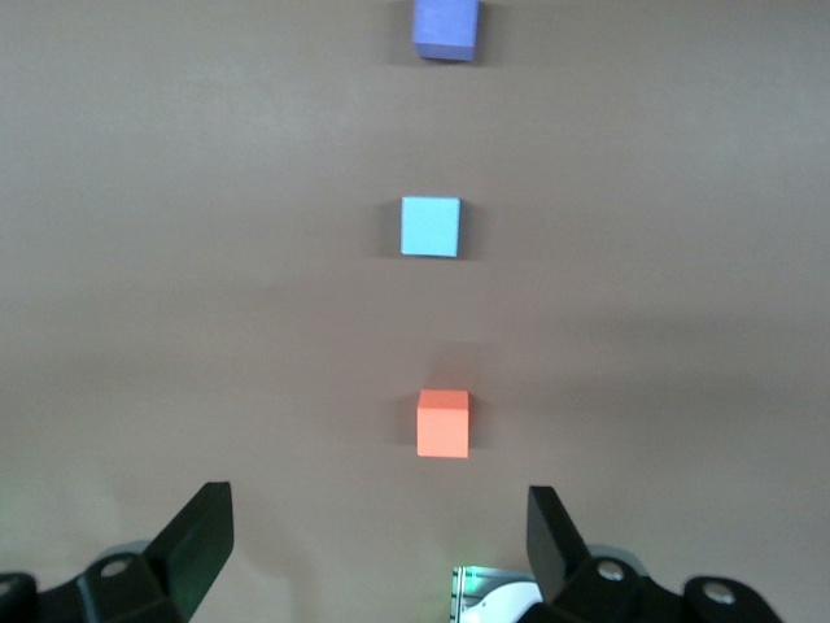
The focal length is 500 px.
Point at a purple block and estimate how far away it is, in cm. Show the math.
Position in the image: (445, 26)
Edge pixels: (413, 31), (476, 31)
Size in pixels = 476 − 413 = 63 px
Real size ≈ 6.2 cm
Distance = focal length × real size ÷ size in pixels = 500 × 6.2 ÷ 63 = 49.2 cm
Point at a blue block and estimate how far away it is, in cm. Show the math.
Position in the image: (429, 226)
Edge pixels: (399, 225), (460, 228)
Size in pixels = √((460 − 399)² + (228 − 225)²) = 61 px
Real size ≈ 6.6 cm
Distance = focal length × real size ÷ size in pixels = 500 × 6.6 ÷ 61 = 54.1 cm
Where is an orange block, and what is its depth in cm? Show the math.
Position in the image: (441, 423)
Edge pixels: (441, 457), (444, 389)
Size in pixels = √((444 − 441)² + (457 − 389)²) = 68 px
Real size ≈ 8.4 cm
Distance = focal length × real size ÷ size in pixels = 500 × 8.4 ÷ 68 = 61.8 cm
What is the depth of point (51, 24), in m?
0.57
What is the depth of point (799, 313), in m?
0.59
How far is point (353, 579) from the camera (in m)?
0.74
